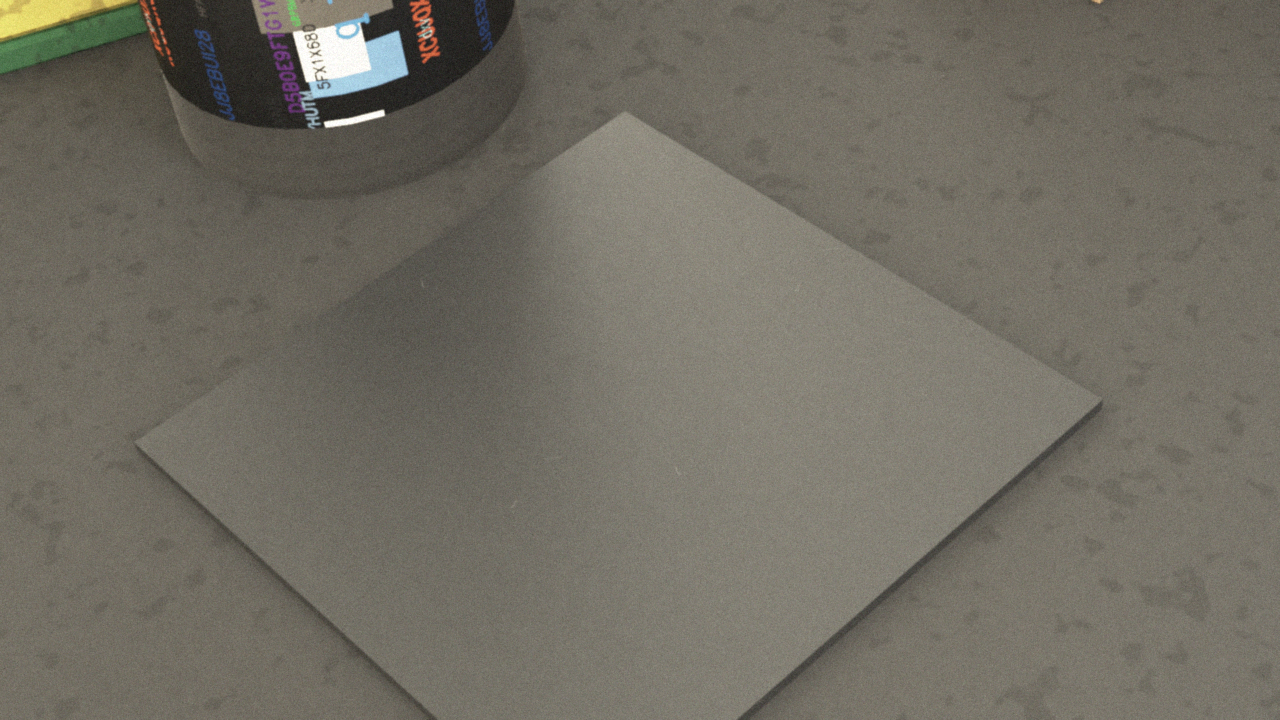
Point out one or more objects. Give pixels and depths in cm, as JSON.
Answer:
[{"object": "tile", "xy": [615, 445], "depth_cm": 29.0}]

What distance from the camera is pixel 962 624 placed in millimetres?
265

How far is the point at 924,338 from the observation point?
29.8 centimetres

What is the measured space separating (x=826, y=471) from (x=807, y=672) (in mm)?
32

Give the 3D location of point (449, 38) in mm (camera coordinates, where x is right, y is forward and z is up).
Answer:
(-30, 324, 50)

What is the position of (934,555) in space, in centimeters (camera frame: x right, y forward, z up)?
(3.9, 27.3, -2.6)

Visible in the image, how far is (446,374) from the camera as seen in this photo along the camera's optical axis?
303mm

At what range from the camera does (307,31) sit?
31.2 cm

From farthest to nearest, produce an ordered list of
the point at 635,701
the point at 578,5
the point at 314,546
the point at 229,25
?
1. the point at 578,5
2. the point at 229,25
3. the point at 314,546
4. the point at 635,701

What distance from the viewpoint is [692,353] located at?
0.30 meters

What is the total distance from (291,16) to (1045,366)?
4.82 inches

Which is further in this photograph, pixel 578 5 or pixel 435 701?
pixel 578 5

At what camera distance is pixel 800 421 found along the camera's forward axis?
28.9 cm

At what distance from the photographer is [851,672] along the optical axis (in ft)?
0.86

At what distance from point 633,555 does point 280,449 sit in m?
0.06

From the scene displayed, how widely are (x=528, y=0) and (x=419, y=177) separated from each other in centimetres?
4.9

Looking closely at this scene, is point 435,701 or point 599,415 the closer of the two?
point 435,701

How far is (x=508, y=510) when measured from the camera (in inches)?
11.16
